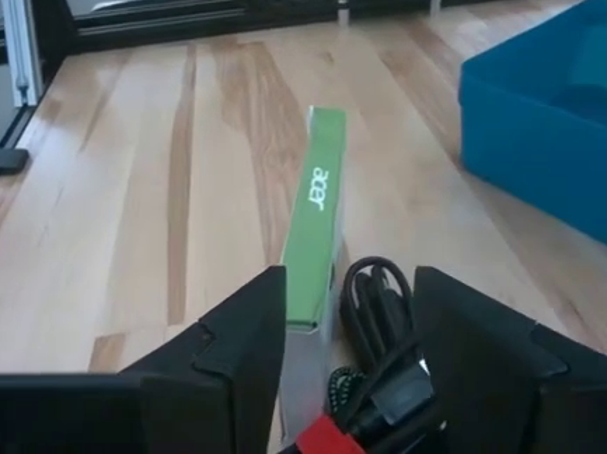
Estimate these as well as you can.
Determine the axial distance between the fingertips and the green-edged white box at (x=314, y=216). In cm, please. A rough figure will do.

4 cm

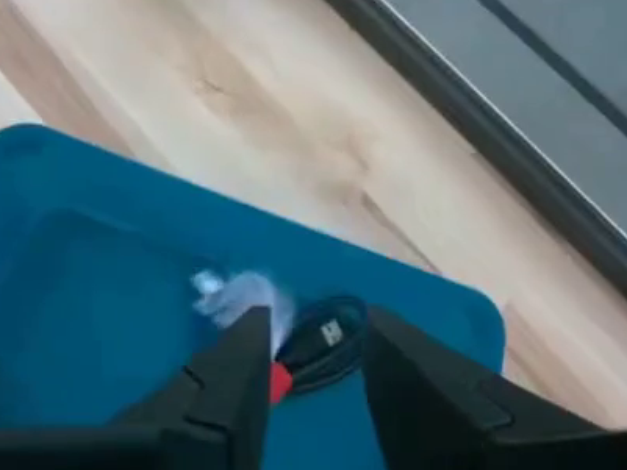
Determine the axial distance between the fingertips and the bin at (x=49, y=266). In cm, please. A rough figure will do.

15 cm

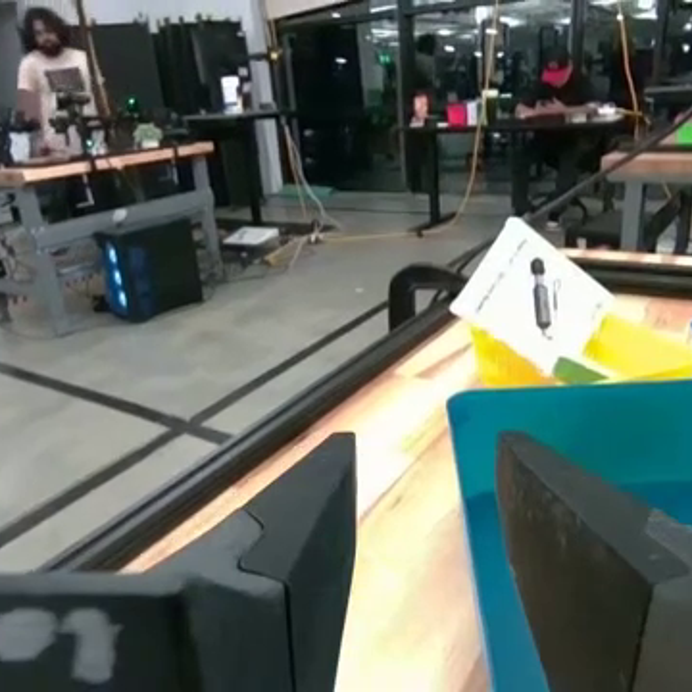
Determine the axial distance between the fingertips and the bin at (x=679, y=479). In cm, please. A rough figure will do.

24 cm

